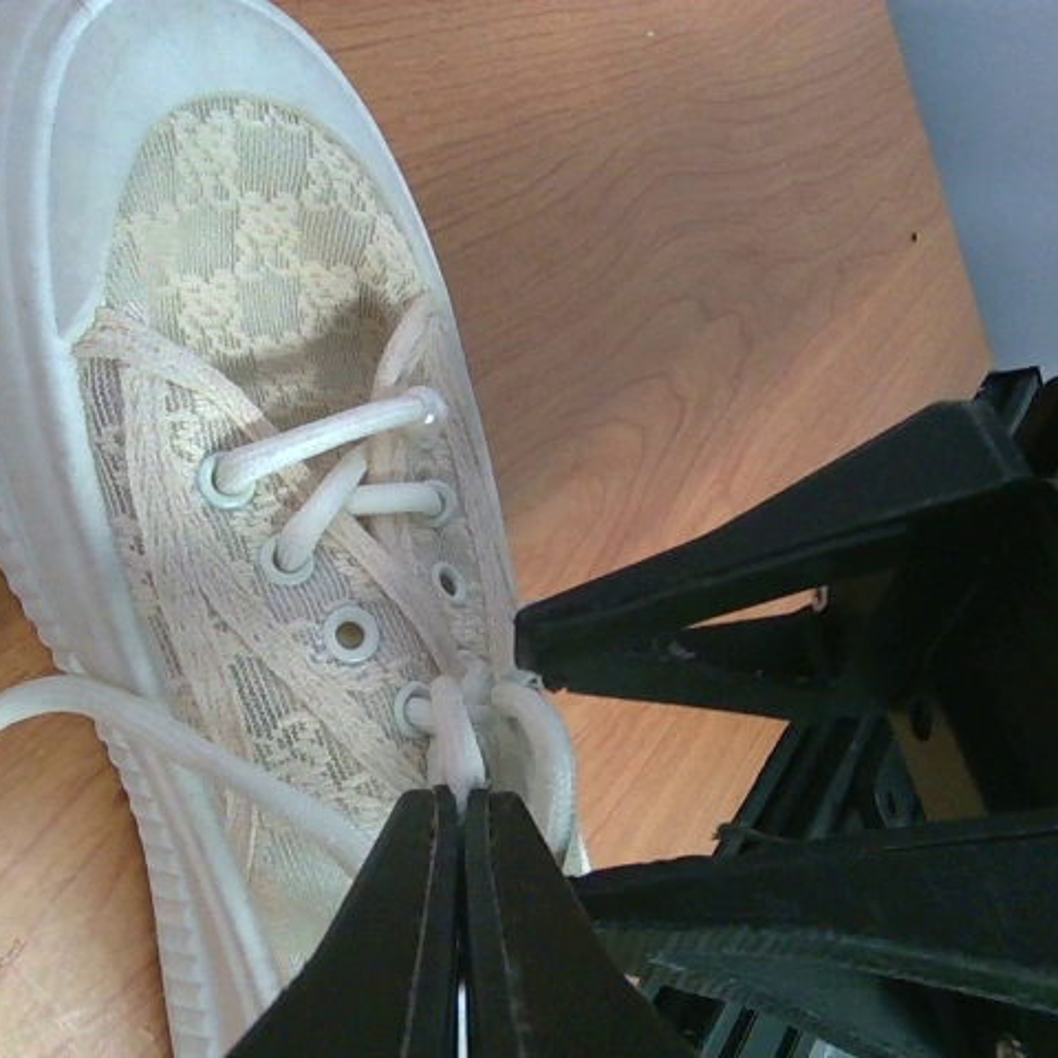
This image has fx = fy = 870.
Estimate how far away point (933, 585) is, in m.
0.136
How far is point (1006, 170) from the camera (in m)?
0.552
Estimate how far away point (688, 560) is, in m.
0.132
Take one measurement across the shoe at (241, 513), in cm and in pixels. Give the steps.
True span ~ 16.5 cm
Opposite edges: (160, 947), (327, 59)
Span in the image = sqrt((327 - 160)**2 + (947 - 59)**2) = 904 px
